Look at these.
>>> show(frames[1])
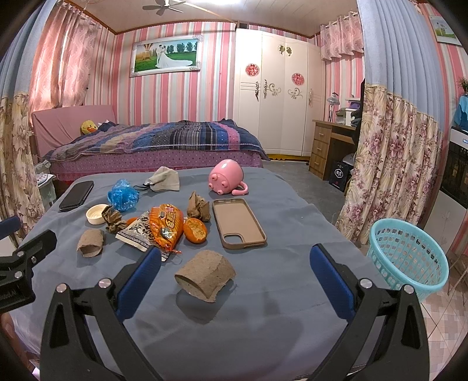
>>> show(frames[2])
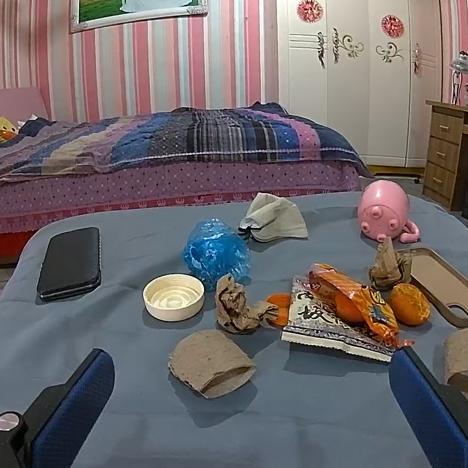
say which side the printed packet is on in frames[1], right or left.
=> left
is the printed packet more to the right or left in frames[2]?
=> right
